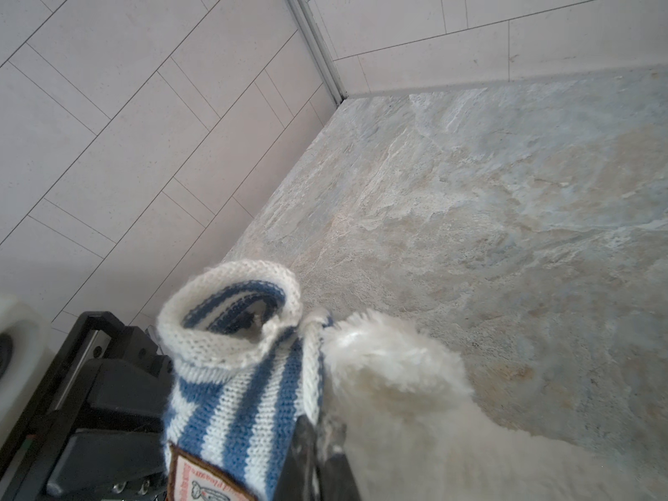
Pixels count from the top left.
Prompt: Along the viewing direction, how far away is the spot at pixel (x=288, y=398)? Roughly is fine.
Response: 9 cm

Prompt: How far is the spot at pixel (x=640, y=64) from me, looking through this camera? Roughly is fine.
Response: 42 cm

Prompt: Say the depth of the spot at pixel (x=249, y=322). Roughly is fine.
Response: 12 cm

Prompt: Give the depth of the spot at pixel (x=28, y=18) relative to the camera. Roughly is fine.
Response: 41 cm

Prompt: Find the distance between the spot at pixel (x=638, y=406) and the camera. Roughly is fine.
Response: 24 cm

